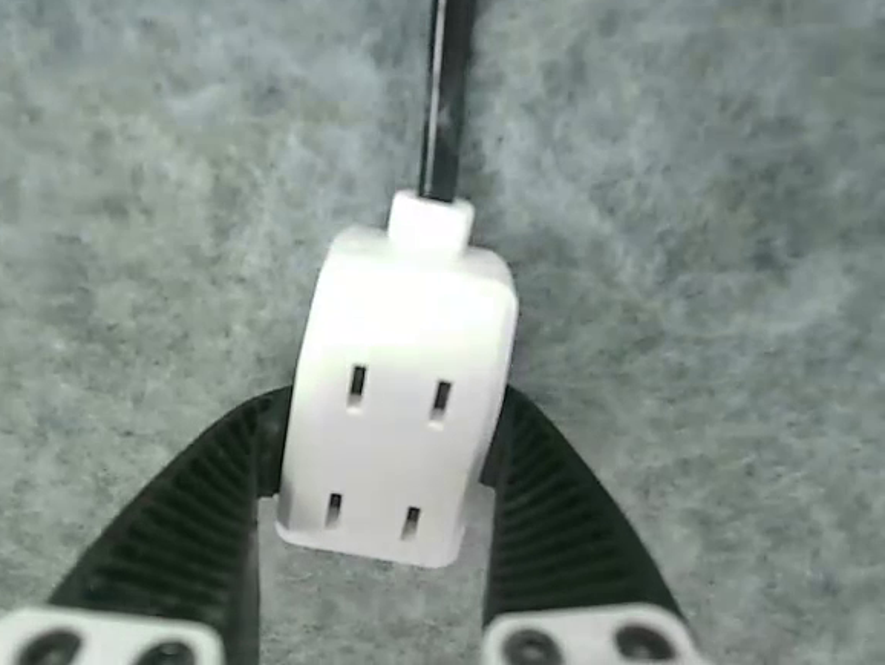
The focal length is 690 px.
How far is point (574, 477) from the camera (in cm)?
9.6
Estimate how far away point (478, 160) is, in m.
0.105
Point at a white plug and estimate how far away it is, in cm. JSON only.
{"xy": [400, 382], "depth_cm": 9.9}
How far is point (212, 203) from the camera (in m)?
0.109
